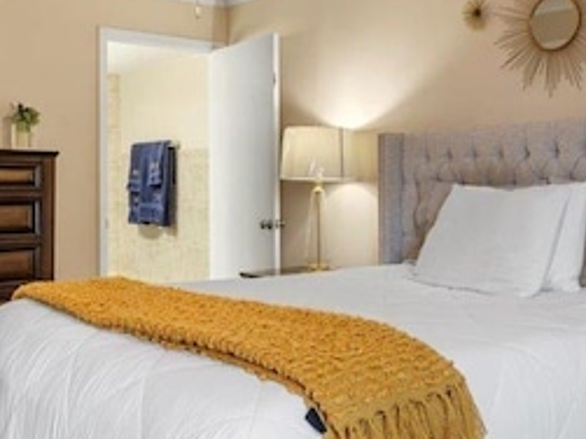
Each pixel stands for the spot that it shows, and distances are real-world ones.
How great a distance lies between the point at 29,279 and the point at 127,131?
126 inches

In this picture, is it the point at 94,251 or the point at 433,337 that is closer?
the point at 433,337

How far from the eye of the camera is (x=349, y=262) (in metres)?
4.16

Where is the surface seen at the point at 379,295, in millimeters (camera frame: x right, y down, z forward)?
(295, 251, 2486)

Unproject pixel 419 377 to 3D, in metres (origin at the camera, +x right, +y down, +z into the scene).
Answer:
(0.25, 0.30, 1.43)

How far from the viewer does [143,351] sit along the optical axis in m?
1.66

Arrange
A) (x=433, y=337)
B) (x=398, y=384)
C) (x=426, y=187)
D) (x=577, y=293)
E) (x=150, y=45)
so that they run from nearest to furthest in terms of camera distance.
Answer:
1. (x=398, y=384)
2. (x=433, y=337)
3. (x=577, y=293)
4. (x=426, y=187)
5. (x=150, y=45)

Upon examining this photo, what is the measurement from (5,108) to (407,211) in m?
2.37

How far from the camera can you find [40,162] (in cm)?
395

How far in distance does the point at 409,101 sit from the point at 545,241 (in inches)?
57.6

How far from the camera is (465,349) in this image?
1.62 meters

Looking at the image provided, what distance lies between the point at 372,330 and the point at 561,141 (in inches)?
64.9

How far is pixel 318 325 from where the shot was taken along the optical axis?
67.7 inches

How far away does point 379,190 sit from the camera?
3.67 meters

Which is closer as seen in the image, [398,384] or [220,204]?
[398,384]

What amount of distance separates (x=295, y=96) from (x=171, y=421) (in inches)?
135

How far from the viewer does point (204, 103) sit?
6.02m

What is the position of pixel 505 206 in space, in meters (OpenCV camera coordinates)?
(0.79, -0.05, 2.69)

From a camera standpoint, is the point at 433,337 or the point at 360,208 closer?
the point at 433,337

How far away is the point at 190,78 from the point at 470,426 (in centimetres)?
506

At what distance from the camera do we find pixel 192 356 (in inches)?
62.4

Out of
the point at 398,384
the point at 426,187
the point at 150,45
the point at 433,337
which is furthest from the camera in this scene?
the point at 150,45

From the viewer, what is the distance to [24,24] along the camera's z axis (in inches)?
171
